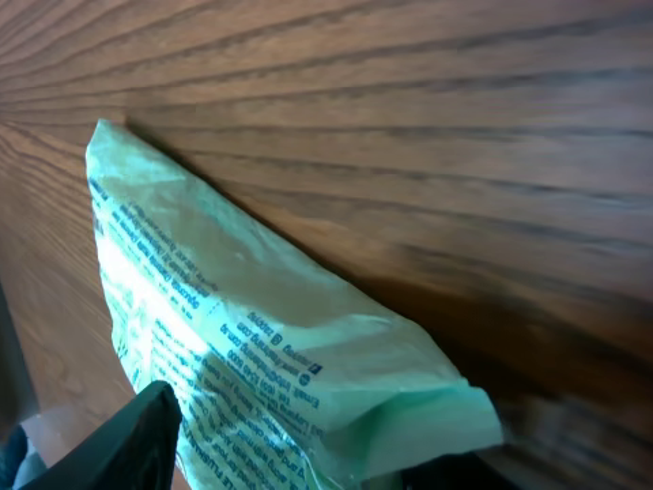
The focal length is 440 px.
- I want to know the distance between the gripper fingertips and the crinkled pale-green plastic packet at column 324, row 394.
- Close to 2.3 cm.
